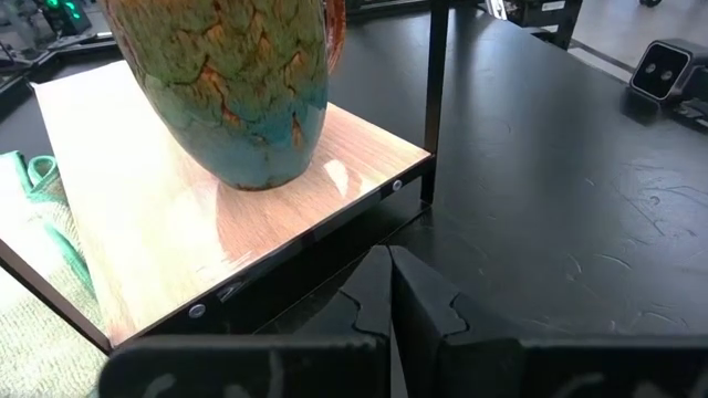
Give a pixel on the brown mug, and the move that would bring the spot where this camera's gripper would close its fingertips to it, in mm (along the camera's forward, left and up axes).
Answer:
(239, 90), offset (50, 63, 70)

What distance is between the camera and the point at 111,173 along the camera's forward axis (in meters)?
0.247

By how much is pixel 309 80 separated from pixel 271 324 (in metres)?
0.135

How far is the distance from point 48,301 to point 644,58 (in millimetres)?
476

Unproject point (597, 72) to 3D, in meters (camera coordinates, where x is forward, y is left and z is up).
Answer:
(0.401, -0.273, 0.148)

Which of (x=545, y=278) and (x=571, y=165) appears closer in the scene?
(x=545, y=278)

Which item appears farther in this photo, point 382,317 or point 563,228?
point 563,228

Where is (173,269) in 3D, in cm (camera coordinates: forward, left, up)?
(18.0, 9.3, -3.3)

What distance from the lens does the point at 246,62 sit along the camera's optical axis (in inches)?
6.05

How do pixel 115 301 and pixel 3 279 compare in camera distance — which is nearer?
pixel 115 301

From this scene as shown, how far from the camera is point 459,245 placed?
0.234m

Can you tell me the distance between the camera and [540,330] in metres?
0.187

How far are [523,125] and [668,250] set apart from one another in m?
0.160

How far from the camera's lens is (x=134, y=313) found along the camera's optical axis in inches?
6.34

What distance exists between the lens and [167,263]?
7.18 inches

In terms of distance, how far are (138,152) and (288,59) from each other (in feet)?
0.555

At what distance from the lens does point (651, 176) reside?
0.267m

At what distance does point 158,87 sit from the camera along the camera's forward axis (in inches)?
6.28
